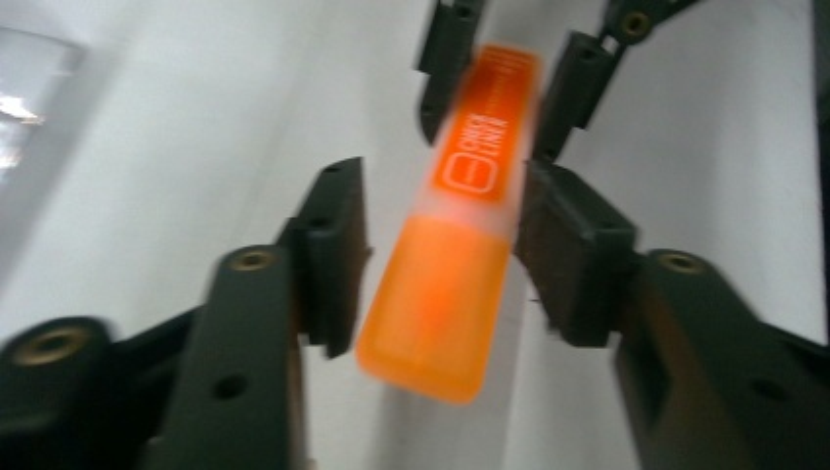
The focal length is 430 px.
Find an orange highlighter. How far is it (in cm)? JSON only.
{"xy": [425, 337], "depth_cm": 9.1}
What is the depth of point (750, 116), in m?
0.164
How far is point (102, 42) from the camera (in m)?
0.187
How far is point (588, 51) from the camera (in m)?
0.110
